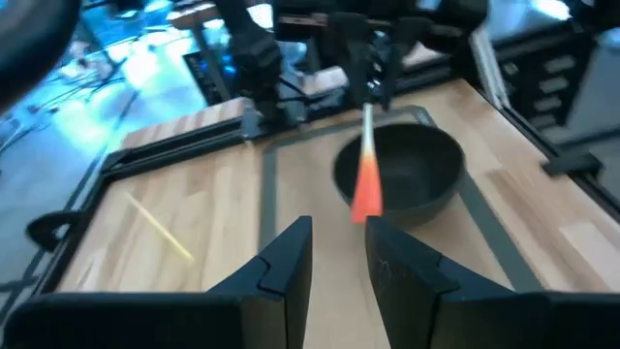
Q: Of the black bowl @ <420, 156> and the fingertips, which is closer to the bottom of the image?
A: the fingertips
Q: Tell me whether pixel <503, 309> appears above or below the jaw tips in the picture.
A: below
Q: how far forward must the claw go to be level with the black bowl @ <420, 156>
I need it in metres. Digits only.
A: 0.305
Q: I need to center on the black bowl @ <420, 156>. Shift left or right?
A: right
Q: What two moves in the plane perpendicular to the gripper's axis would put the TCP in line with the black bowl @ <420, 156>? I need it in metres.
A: right 0.133 / down 0.060
